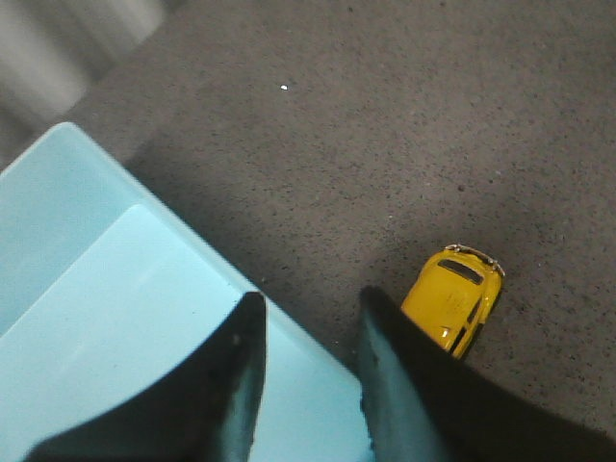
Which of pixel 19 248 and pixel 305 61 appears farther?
pixel 305 61

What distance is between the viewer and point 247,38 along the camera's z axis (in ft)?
1.541

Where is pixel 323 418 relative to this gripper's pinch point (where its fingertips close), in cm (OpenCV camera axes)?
(0.9, 8.7, 16.2)

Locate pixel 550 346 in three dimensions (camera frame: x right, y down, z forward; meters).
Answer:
(0.138, 0.077, 0.275)

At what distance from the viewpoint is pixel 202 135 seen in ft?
1.391

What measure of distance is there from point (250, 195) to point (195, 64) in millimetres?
176

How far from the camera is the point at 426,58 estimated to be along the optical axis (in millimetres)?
399

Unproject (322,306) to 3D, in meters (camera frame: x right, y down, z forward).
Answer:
(0.010, 0.064, 0.319)

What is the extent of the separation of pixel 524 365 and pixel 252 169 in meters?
0.240

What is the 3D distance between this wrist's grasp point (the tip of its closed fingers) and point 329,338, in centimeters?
19.6

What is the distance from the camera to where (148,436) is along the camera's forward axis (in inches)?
2.31

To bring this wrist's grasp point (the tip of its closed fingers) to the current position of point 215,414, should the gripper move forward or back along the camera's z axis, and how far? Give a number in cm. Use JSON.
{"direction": "back", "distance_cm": 3.7}

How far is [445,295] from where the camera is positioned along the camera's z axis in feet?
0.876

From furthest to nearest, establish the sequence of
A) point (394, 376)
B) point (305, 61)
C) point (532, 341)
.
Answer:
point (305, 61)
point (532, 341)
point (394, 376)

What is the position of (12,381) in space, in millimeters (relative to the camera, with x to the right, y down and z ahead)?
(-220, 126, 356)

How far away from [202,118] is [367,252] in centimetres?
20.6

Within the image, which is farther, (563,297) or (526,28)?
(526,28)

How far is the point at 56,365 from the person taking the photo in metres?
0.352

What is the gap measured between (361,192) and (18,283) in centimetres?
27.2

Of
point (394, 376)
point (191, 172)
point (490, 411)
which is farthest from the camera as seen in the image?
point (191, 172)

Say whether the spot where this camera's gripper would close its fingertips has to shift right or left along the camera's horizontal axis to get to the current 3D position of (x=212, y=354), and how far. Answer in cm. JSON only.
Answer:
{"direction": "left", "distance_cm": 1.8}

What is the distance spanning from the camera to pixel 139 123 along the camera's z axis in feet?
1.483

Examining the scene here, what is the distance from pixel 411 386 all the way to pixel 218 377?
0.114ft

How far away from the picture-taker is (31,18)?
0.455 meters

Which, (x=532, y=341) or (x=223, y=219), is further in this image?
(x=223, y=219)

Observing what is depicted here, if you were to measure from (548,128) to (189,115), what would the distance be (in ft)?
0.981

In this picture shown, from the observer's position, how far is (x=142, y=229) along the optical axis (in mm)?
388
